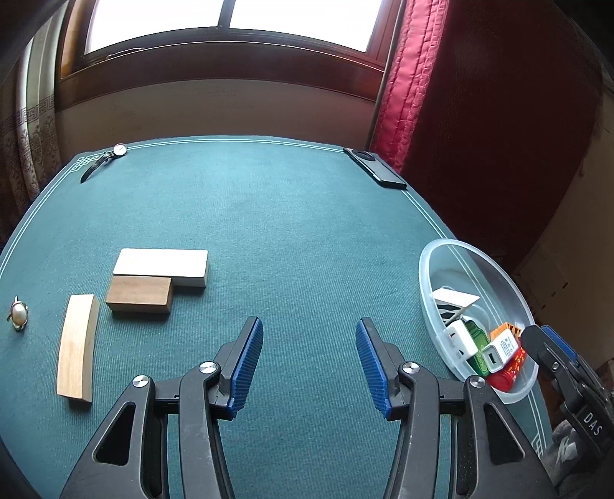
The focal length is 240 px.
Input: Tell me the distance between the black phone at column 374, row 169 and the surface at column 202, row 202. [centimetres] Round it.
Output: 35 centimetres.
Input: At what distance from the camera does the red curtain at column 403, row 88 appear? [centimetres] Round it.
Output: 43 centimetres.
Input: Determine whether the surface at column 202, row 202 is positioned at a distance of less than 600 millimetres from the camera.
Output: Yes.
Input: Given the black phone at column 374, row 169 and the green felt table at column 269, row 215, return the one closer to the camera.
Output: The green felt table.
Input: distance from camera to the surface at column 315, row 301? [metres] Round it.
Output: 0.21 metres.
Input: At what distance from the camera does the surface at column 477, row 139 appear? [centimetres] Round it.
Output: 45 centimetres.
